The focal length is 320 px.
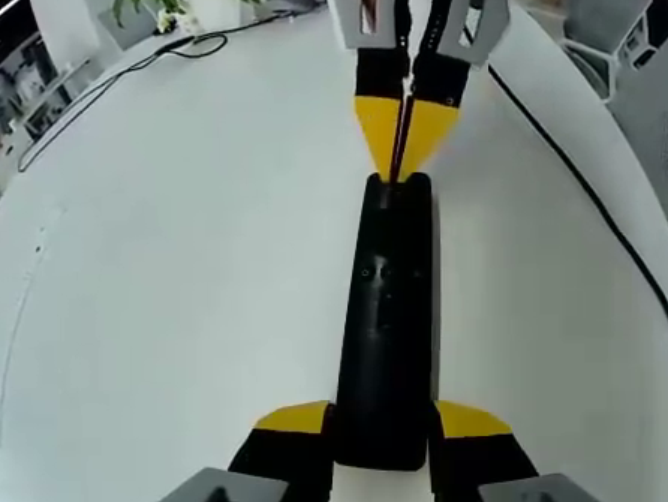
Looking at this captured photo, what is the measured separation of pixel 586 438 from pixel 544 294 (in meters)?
0.08

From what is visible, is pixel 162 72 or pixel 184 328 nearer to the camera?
pixel 184 328

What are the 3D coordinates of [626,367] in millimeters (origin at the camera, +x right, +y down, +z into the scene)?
(144, 62, 100)

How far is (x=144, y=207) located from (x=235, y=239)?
0.362ft

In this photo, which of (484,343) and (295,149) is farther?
(295,149)

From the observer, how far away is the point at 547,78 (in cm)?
23.9

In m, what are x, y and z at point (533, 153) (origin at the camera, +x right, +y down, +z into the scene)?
(0.139, -0.070, 0.184)

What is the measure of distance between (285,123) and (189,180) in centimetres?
9.1

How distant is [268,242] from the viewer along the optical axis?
0.18 meters

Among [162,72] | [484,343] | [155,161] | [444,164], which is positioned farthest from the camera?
[162,72]

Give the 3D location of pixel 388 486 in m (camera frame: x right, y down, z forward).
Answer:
(0.018, 0.098, 0.105)

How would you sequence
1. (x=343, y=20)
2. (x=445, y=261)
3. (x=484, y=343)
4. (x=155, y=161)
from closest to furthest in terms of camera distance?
(x=343, y=20), (x=484, y=343), (x=445, y=261), (x=155, y=161)

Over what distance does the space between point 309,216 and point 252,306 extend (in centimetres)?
6.2

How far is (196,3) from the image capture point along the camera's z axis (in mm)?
448

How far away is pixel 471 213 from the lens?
167 millimetres

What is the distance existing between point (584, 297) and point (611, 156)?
141mm

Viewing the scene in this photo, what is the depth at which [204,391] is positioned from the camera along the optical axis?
142mm

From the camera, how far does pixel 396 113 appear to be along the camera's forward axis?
0.13 metres

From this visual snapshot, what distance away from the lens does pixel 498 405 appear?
4.43 inches

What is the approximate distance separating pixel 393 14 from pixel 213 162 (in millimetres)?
185

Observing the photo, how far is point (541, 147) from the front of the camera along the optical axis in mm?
186

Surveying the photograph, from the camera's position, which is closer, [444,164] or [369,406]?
[369,406]

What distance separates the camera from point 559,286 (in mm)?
133
